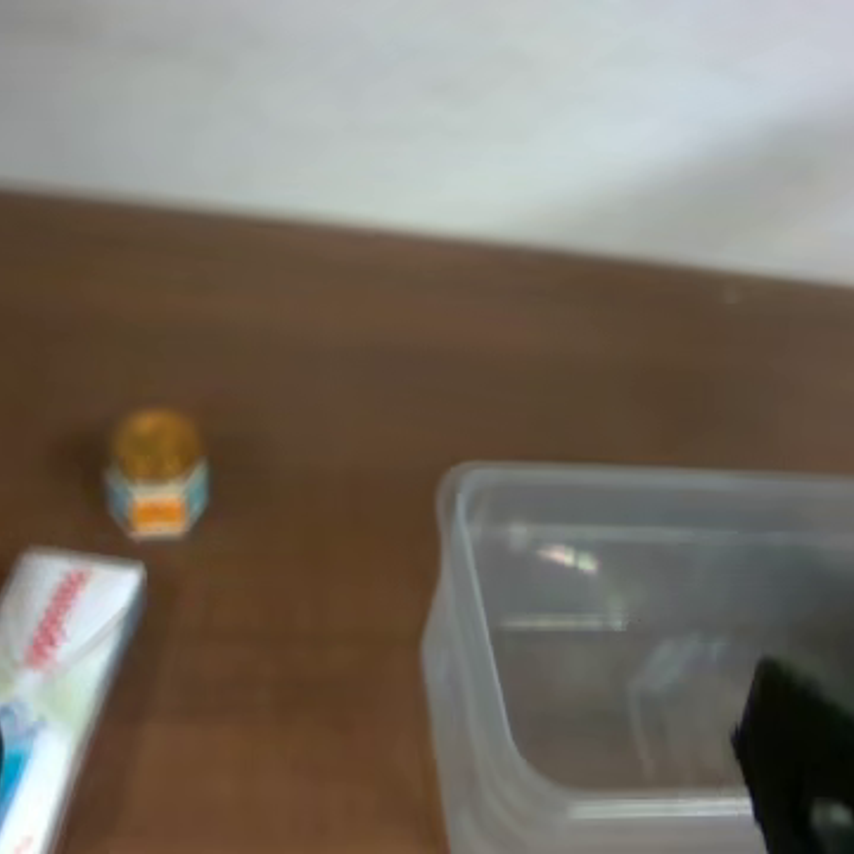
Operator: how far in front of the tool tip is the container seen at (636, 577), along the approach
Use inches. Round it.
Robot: Roughly 8 inches ahead of the tips.
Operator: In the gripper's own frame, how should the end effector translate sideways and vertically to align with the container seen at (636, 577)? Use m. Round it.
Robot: Move 0.12 metres right and 0.14 metres down.
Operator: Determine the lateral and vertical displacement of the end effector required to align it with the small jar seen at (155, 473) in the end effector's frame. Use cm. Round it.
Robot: Go 10 centimetres left and 10 centimetres down.
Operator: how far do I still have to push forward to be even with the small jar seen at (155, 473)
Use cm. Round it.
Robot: Looks like 23 centimetres.
